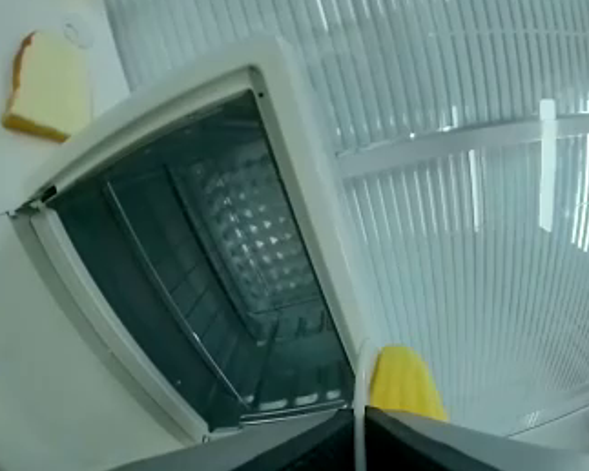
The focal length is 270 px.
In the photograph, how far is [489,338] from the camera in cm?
50.6

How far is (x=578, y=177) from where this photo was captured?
0.35 metres

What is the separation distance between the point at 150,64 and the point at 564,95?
0.66m

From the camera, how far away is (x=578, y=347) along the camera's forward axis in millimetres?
476

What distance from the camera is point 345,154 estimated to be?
1.332ft

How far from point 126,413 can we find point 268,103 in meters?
0.32

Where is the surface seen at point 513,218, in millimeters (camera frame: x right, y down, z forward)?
(390, -44, 404)

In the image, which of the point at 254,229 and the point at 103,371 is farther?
the point at 254,229

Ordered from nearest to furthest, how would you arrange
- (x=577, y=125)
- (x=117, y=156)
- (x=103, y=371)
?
(x=117, y=156), (x=103, y=371), (x=577, y=125)

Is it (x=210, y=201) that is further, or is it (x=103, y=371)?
(x=210, y=201)

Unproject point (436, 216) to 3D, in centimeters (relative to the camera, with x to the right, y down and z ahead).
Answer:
(23.9, -3.8, 42.9)

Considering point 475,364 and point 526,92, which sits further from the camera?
point 475,364

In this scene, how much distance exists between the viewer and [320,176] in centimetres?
16.0

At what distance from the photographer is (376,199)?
17.18 inches

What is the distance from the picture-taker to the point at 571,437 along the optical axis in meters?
0.64

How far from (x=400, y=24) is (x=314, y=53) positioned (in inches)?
5.01

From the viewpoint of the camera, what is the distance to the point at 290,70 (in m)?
0.15

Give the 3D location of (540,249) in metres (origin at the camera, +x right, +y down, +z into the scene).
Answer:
(0.482, 0.012, 0.413)

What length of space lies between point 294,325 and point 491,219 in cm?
39.6

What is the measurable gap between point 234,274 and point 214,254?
0.05 meters

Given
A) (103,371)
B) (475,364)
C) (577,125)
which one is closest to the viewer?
(103,371)

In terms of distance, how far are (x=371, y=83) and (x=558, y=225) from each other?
44.4 cm

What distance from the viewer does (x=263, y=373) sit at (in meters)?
0.36
